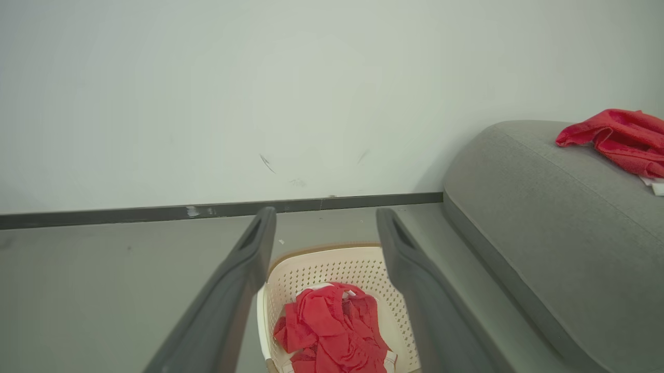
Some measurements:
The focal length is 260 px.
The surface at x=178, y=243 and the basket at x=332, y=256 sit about 39.0cm from each other.
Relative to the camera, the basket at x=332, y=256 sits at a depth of 48.5cm.
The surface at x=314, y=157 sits 65.4cm from the camera.
